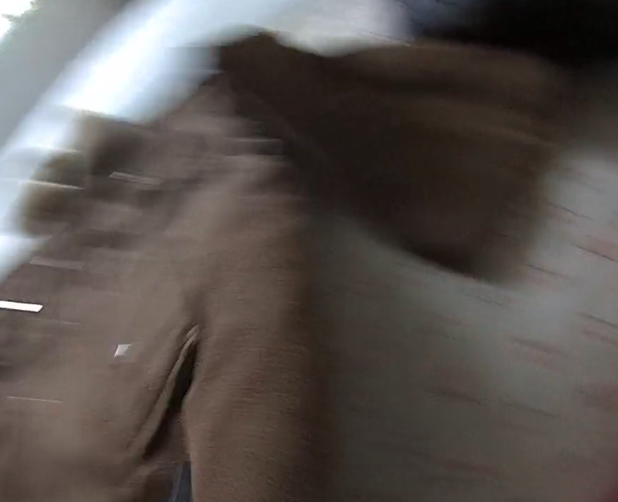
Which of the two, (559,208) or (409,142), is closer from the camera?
(559,208)

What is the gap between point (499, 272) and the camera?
0.215m

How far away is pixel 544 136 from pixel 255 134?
195mm

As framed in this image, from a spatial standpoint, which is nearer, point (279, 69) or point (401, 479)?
point (401, 479)

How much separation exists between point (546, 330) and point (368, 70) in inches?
9.41

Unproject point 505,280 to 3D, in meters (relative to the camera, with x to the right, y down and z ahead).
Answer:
(0.103, 0.010, 0.211)

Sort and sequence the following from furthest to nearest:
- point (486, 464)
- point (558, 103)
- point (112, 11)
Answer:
point (112, 11)
point (558, 103)
point (486, 464)

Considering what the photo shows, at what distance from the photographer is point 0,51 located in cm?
187.6

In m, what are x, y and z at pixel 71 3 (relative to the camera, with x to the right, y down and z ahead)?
(-1.308, -1.636, 2.077)

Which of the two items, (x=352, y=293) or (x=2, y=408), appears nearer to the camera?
(x=352, y=293)

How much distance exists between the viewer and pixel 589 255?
0.644ft

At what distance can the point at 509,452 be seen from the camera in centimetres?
16.3

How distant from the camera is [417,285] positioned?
229 mm

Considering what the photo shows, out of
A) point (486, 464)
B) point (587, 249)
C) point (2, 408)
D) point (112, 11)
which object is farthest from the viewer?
point (112, 11)

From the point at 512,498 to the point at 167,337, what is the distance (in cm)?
21.4

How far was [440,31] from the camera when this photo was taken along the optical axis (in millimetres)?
281

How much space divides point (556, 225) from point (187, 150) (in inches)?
11.78

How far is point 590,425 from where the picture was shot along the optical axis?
15.3 cm

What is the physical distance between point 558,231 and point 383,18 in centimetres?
29.3

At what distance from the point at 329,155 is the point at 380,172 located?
39 mm

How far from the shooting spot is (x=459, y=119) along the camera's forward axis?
275 mm

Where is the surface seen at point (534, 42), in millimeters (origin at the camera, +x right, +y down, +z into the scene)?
(157, -150, 244)

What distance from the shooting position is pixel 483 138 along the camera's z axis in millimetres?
260
